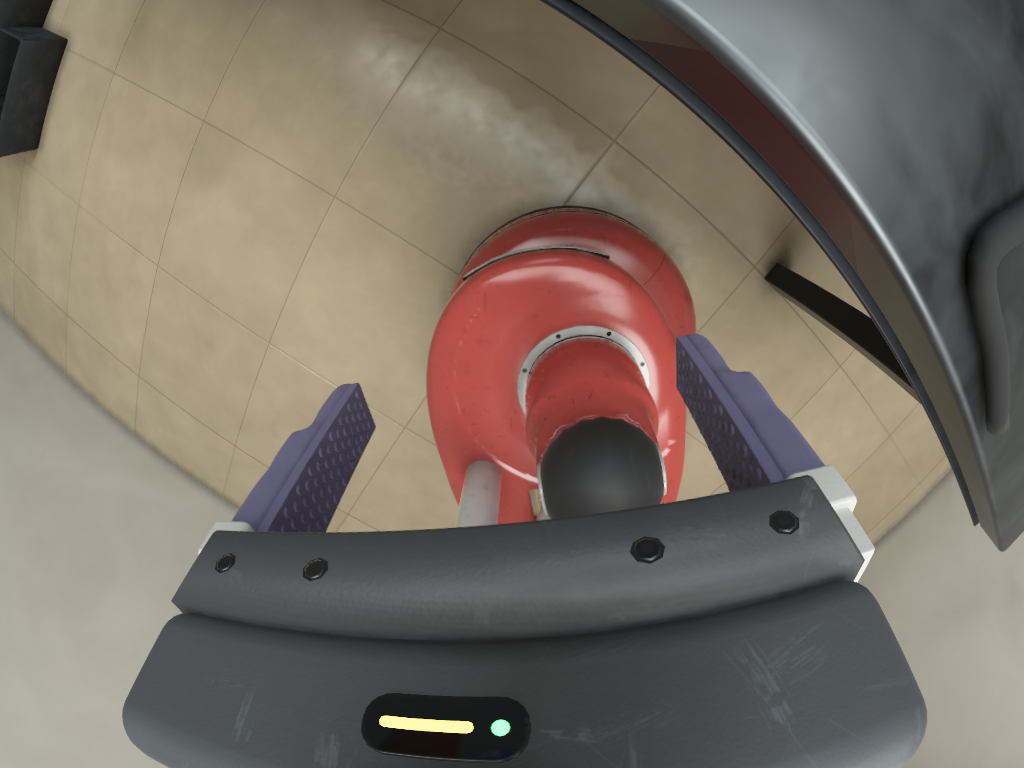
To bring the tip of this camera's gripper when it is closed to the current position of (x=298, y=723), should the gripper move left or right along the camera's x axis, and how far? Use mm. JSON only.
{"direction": "left", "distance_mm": 27}

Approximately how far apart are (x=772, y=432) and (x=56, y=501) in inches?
63.70

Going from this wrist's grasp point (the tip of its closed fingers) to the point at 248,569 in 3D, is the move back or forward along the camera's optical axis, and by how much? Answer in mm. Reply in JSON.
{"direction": "back", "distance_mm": 90}

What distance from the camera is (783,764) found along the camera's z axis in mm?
26

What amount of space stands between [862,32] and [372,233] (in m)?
0.879

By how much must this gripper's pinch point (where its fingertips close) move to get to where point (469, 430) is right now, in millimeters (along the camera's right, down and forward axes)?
(-58, 62, 440)

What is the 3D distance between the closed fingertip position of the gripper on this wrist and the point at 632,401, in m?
0.304

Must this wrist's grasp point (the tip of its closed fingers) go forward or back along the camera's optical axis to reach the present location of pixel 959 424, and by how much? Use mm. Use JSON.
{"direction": "forward", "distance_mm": 51}

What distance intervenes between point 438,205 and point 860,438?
1.310 metres

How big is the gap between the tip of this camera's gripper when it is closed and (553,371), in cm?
32.0

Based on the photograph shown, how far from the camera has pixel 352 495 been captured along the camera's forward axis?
1.204 meters

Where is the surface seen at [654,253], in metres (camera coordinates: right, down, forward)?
(0.237, -0.217, 0.699)

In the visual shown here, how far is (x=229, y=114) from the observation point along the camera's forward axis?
28.10 inches

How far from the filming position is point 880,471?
1.111 metres

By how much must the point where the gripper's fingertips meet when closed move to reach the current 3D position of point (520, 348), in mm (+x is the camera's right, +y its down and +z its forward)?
(9, -42, 379)

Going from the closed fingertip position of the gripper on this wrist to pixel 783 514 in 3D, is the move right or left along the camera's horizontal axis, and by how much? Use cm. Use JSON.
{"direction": "right", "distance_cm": 3.8}

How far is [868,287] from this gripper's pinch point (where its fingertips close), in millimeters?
221

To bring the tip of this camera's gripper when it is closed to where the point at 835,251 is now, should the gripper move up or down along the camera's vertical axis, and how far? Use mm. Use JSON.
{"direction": "up", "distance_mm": 76}

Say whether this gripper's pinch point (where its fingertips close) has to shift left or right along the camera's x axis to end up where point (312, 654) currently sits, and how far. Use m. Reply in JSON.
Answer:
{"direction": "left", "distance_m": 0.028}

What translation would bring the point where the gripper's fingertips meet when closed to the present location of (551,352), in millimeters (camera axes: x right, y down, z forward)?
(43, -36, 353)
